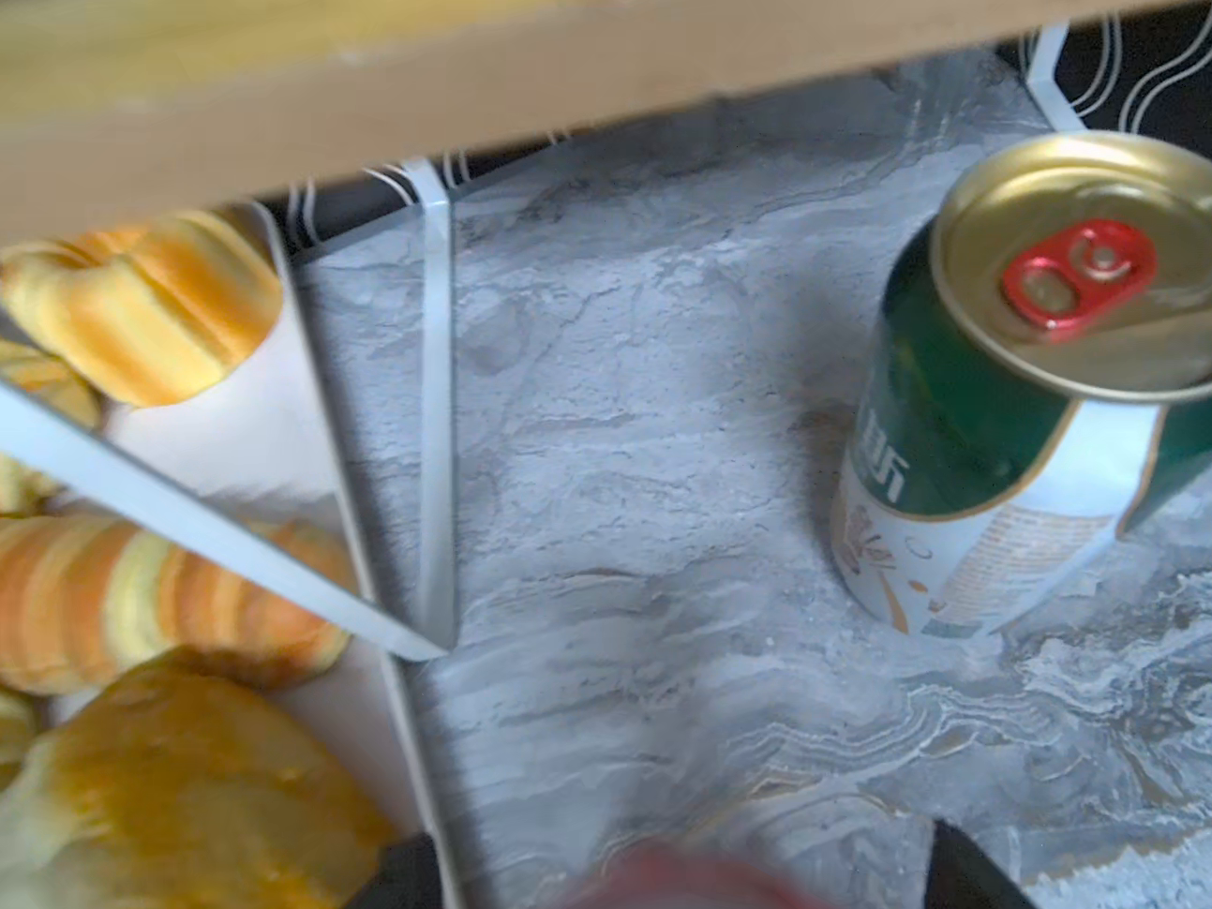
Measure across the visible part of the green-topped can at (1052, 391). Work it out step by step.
Actual size ~ 6.0 cm
Edges: (923, 228), (1148, 512)
Size in the image = sqrt((1148 - 923)**2 + (512 - 228)**2) = 362 px
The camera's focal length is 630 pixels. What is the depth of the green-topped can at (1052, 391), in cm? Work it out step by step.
Depth = focal length * actual size / size in the image = 630 * 6.0 / 362 = 10.4 cm
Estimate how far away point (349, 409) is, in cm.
24.7
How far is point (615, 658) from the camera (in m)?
0.20
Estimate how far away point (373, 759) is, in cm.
18.6
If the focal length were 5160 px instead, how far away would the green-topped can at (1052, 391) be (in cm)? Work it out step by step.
Depth = focal length * actual size / size in the image = 5160 * 6.0 / 362 = 85.5 cm
